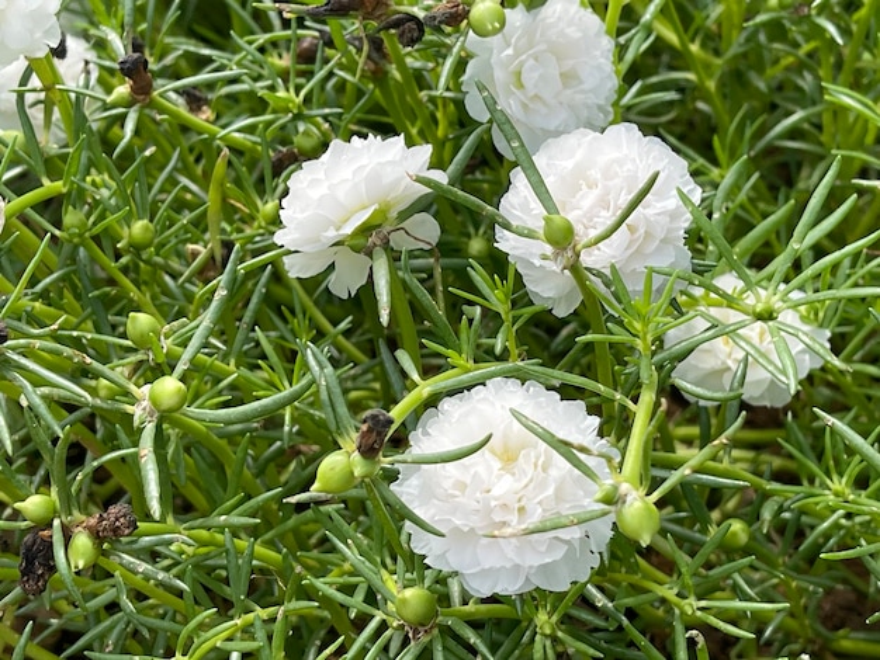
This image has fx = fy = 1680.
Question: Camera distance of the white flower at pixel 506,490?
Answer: 0.288 m

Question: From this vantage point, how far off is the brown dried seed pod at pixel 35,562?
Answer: 0.312 m

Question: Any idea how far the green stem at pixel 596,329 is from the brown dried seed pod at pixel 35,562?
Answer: 0.114 m

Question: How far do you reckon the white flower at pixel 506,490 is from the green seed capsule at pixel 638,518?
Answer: 0.030 m

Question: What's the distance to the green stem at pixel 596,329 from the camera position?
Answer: 0.319 m

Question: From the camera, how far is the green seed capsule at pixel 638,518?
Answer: 0.267 m

